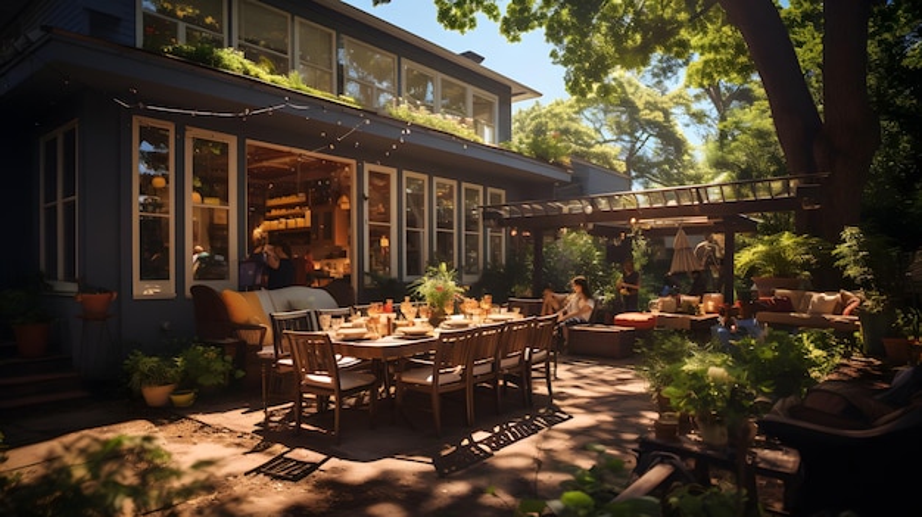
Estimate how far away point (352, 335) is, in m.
5.555
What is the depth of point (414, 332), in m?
5.848
